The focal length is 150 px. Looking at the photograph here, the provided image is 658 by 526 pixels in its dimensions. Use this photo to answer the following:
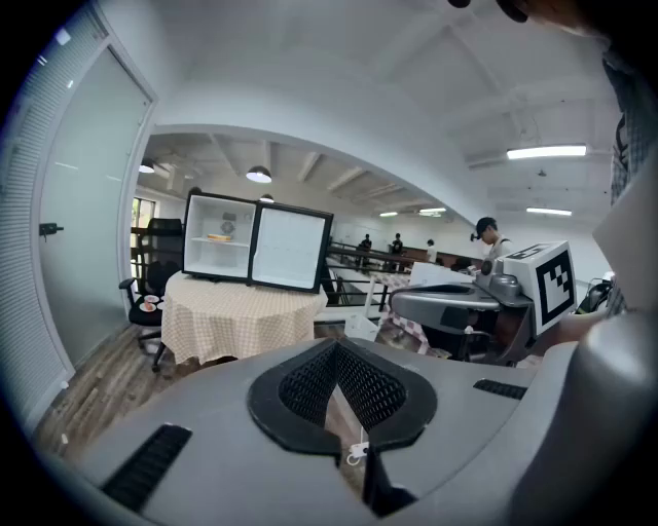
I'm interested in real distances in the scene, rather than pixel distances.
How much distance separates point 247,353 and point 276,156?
510.4 cm

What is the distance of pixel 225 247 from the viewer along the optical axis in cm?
92.7

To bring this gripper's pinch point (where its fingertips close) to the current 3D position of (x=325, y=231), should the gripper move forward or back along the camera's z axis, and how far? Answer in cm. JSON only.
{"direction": "forward", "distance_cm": 69.9}

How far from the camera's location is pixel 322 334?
1.768m

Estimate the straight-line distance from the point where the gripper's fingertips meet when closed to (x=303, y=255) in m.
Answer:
0.732

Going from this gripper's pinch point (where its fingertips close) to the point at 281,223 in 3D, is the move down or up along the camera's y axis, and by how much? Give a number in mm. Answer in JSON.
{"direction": "up", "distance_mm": 254}

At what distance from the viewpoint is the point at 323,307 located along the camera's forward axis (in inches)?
36.62

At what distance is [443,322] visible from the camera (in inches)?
4.73

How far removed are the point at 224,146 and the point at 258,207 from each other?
4.659m

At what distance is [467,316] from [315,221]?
2.506 feet

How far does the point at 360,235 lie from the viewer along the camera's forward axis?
5990mm

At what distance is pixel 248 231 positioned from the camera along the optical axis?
0.965 metres

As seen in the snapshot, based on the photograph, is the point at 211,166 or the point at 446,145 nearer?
the point at 446,145

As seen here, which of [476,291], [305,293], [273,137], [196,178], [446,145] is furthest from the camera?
[196,178]

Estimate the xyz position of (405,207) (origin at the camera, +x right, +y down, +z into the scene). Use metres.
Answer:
(2.835, -2.147, 5.562)

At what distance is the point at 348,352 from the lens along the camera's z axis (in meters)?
0.089

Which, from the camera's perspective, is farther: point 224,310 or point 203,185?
point 203,185

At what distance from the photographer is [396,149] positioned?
1817 mm

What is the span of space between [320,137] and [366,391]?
2040 mm

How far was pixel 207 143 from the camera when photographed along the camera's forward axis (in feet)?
9.423

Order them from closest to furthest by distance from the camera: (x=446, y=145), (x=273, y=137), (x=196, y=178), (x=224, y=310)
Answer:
(x=224, y=310)
(x=273, y=137)
(x=446, y=145)
(x=196, y=178)

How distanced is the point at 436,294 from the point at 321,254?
0.709m

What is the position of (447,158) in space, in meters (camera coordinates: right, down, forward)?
(2.128, -1.918, 2.175)

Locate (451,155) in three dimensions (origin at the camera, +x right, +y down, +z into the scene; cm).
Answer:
(228.1, -204.4, 219.8)

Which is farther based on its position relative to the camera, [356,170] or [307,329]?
[356,170]

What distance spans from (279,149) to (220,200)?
416.7 cm

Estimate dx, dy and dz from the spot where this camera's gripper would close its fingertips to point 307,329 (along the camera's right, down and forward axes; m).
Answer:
(-0.137, 0.297, 0.655)
